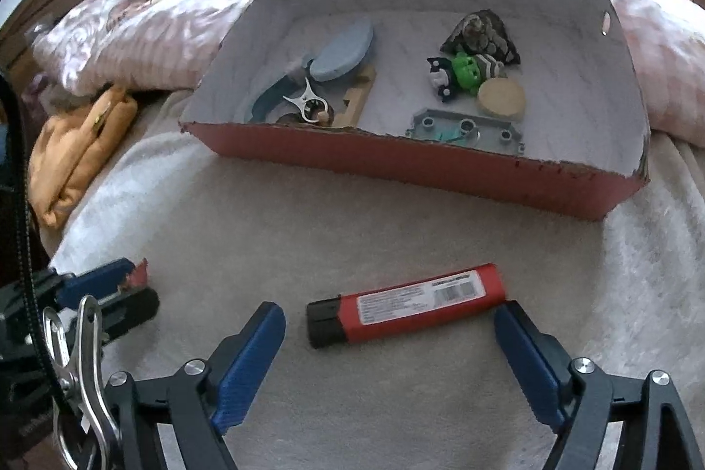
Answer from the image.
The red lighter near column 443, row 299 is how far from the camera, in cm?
11.4 cm.

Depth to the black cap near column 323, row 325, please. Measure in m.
0.112 m.

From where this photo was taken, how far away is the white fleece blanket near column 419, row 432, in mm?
93 mm.

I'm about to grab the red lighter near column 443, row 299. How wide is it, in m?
0.018 m.

